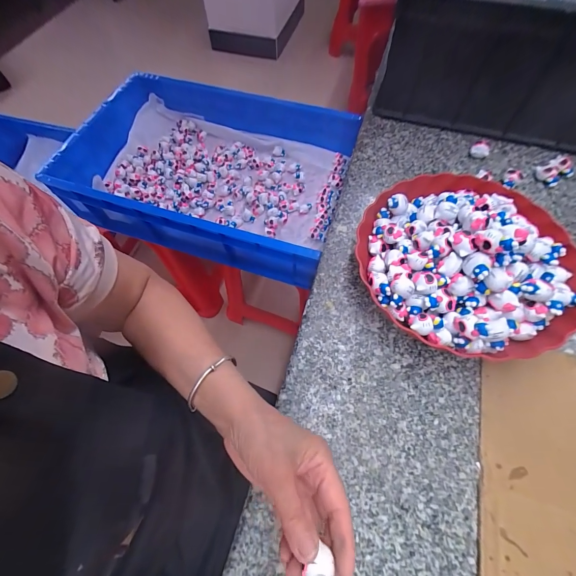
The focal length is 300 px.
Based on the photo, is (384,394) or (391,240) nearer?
(384,394)

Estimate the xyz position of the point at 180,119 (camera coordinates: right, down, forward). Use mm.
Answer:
(-302, -476, 853)

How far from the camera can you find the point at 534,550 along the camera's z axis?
0.850 ft

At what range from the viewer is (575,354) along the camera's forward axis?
1.115 feet

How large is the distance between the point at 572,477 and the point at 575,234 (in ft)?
1.01

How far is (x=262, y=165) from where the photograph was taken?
761 millimetres

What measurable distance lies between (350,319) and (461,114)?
39.1cm

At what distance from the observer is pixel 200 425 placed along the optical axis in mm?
404

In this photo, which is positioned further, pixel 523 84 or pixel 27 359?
pixel 523 84

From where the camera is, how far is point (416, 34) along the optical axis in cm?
42.2

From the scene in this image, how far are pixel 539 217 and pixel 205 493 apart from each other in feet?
1.77

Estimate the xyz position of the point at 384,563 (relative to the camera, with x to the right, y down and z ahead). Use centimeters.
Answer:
(8.4, 23.9, 26.2)

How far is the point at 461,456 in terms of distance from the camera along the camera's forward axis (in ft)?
0.98

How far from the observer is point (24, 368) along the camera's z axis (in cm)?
18.2

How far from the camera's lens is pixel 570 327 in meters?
0.30

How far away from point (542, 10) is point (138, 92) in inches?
35.28

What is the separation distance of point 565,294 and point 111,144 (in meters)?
1.00

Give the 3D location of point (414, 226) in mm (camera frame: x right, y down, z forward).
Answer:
(154, -75, 369)

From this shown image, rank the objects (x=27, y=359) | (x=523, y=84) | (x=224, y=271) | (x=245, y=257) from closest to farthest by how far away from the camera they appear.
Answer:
(x=27, y=359)
(x=523, y=84)
(x=245, y=257)
(x=224, y=271)

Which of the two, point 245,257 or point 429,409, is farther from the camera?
point 245,257

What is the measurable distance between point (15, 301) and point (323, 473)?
0.24 meters

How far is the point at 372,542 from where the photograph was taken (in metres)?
0.27

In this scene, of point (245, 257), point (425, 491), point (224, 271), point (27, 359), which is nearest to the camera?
point (27, 359)
